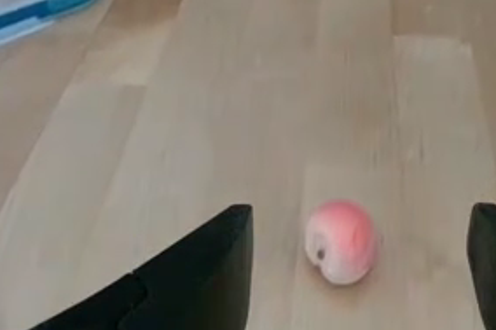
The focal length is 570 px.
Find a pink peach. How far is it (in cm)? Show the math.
Location: (339, 243)
Endpoints: (340, 199), (340, 285)
Span in the image = 285 − 199 = 86 px
Actual span ≈ 3.4 cm
Depth = focal length × actual span / span in the image = 570 × 3.4 / 86 = 22.5 cm
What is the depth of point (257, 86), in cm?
32.1
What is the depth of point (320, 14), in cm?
36.9
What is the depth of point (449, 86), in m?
0.320
